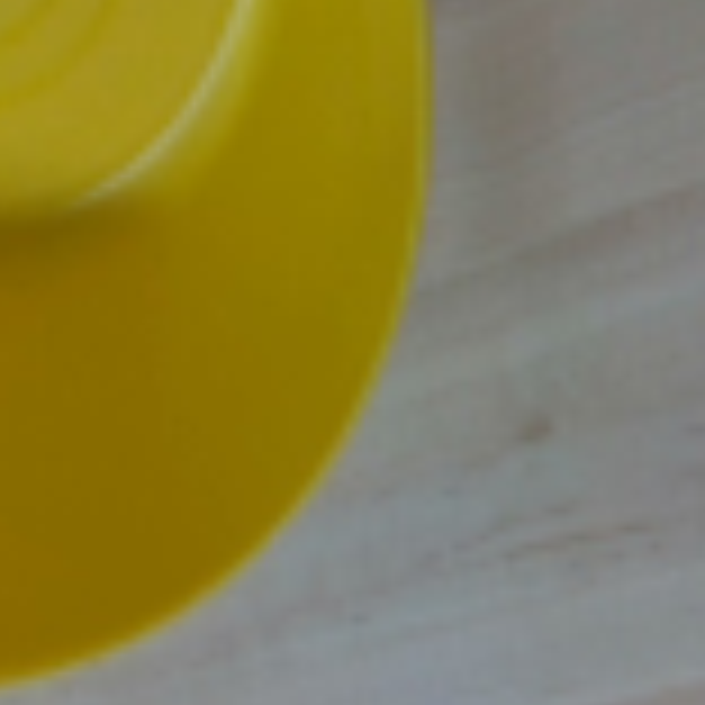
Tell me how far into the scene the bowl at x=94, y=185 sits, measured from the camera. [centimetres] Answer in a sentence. The distance from the camera to the bowl at x=94, y=185 is 16.1 centimeters.
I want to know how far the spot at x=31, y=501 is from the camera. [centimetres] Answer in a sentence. The distance from the camera to the spot at x=31, y=501 is 15.2 centimeters.
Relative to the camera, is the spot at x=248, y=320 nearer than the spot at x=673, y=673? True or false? True
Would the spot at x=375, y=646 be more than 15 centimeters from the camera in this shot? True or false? True
